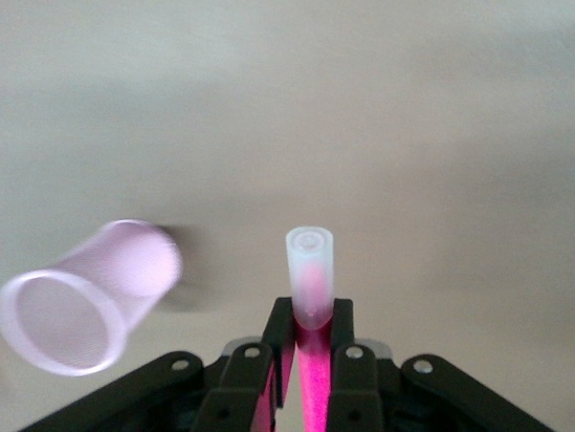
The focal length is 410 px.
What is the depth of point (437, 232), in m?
0.345
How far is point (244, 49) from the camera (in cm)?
31.2
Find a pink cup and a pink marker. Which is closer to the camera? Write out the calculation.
Pink cup: pixel (70, 314), depth ≈ 34.0 cm
Pink marker: pixel (308, 243), depth ≈ 13.7 cm
Depths: 13.7 < 34.0
Answer: pink marker
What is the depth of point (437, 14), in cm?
29.1
